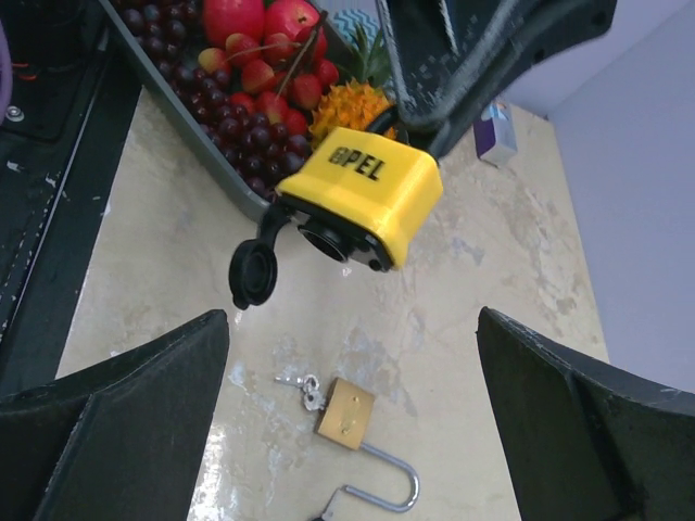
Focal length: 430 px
- Which is farther away in this picture, the point at (153, 486) or the brass padlock at (348, 409)? Return JSON.
- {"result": "brass padlock at (348, 409)"}
- When you look at this picture and think about how far things are from the camera, which would you say is nearer, the point at (508, 364) or the point at (592, 22)? Return JSON.
- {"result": "point at (508, 364)"}
- What's the z-distance of the point at (139, 276) from the camera (centimetres)? Round it. Return JSON.
- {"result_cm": 39}
- Find the distance between the point at (472, 439) and the camera. (Unit: centimetres) Round it. Return JSON.
- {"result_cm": 48}
